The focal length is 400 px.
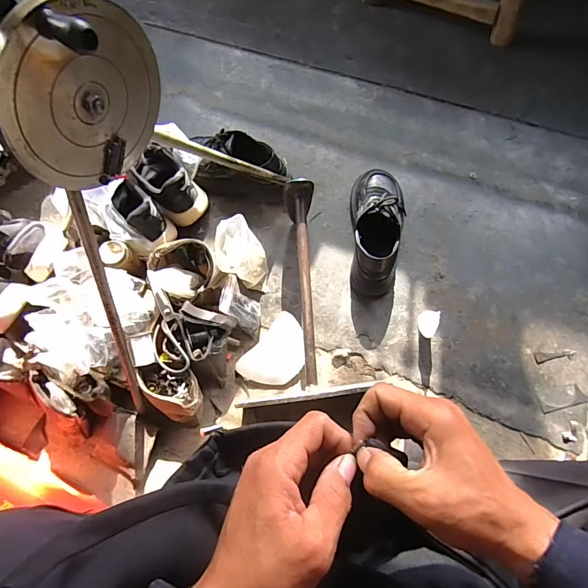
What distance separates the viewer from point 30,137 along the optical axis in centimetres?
34.1

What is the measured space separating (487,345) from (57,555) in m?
0.68

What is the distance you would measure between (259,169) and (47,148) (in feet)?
1.19

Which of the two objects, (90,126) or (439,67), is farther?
(439,67)

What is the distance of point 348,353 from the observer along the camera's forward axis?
72.1 cm

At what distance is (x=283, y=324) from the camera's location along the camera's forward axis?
72.7cm

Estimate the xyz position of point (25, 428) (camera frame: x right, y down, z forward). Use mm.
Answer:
(-468, 234, 695)

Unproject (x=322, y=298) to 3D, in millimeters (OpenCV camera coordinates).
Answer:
(53, 9, 753)

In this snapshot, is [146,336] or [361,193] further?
[361,193]

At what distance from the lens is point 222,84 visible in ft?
2.95

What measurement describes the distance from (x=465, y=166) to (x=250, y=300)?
51.7 centimetres

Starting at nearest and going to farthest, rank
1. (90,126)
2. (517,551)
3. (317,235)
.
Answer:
(517,551)
(90,126)
(317,235)

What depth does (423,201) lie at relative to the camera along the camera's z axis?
800 millimetres

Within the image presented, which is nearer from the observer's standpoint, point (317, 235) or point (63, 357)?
point (63, 357)

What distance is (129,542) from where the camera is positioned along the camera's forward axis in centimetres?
28.0

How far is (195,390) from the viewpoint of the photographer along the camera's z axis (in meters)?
0.65

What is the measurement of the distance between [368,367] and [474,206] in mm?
388

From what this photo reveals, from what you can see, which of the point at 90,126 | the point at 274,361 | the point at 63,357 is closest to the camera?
the point at 90,126

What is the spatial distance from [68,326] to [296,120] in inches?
24.02

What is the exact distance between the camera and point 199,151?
0.56 m

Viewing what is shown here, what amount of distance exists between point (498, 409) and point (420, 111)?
61.3 centimetres

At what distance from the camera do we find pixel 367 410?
28.8 centimetres

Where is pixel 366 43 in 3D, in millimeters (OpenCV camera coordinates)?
(163, -566, 900)
